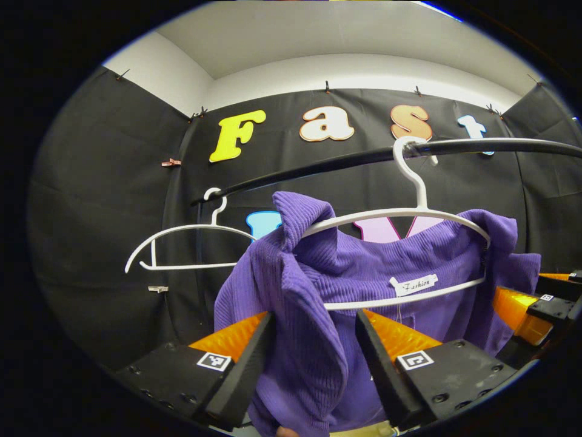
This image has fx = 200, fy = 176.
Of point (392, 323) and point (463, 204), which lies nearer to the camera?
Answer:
point (392, 323)
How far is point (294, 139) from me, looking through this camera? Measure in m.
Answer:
0.774m
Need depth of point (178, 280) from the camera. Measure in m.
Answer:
0.810m
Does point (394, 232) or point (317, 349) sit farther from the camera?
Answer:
point (394, 232)
